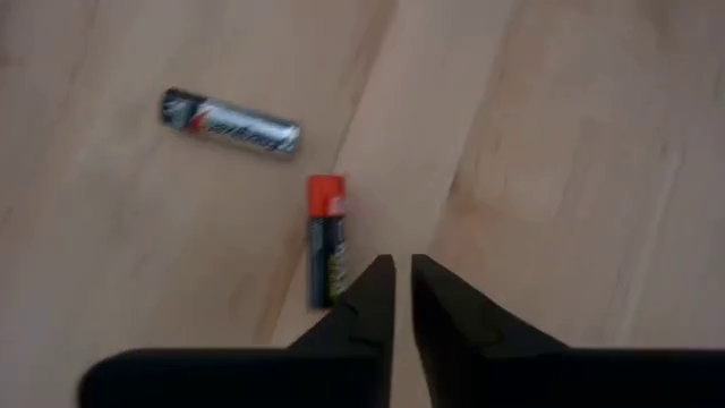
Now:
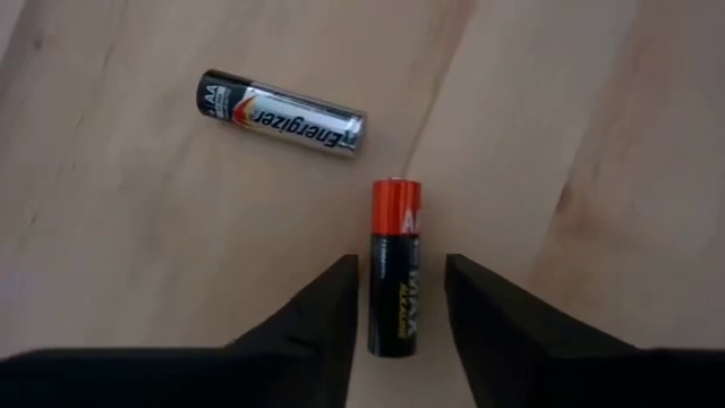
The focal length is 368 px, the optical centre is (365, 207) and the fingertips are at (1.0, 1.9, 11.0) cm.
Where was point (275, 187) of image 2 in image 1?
[227, 184]
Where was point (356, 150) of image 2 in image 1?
[292, 152]
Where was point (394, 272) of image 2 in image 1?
[325, 245]
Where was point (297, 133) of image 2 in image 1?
[244, 139]
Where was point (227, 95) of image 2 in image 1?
[185, 109]
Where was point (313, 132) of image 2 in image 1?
[258, 138]
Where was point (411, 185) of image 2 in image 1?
[337, 179]
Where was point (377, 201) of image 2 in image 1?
[311, 191]
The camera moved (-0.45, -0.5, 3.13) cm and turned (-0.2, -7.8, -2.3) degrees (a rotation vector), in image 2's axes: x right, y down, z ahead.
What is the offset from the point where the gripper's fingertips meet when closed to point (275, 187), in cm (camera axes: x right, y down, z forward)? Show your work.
Match in image 1: (227, 184)
Lens distortion: small
Without the rotation = (227, 184) rotated by (0.2, 7.8, 2.3) degrees = (283, 179)
Parallax in x = 283 - 275 = 8 px, too small to triangulate
Estimated depth ≈ 11.5 cm
Right of the camera = (x - centre x) · depth / focal length = (275 - 365) · 11.5 / 368 = -2.8 cm
Down from the camera = (y - centre y) · depth / focal length = (187 - 207) · 11.5 / 368 = -0.6 cm
Offset = (right, down, depth) - fingertips = (-2.8, -0.6, 11.5) - (1.0, 1.9, 11.0) = (-3.8, -2.5, 0.5) cm
Between the fingers? no
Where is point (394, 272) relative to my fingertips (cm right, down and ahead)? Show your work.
Match in image 1: (325, 245)
Lens distortion: small
Without the rotation = (325, 245) rotated by (0.2, 7.8, 2.3) degrees = (374, 243)
Parallax in y = 243 - 272 = -29 px
Pixels from centre = 243 - 207 = 36 px
Depth = (focal length · move down - pixels from centre · move ahead) / parallax = (368 · (-0.5) - 36 · 3.13) / (-29) = (-184 - 112.68) / (-29) = -296.68 / (-29) = 10.2 cm
Right of the camera = (x - centre x) · depth / focal length = (394 - 365) · 10.2 / 368 = 0.8 cm
Down from the camera = (y - centre y) · depth / focal length = (272 - 207) · 10.2 / 368 = 1.8 cm
Offset = (right, down, depth) - fingertips = (0.8, 1.8, 10.2) - (1.0, 1.9, 11.0) = (-0.2, -0.1, -0.8) cm
Between the fingers? yes
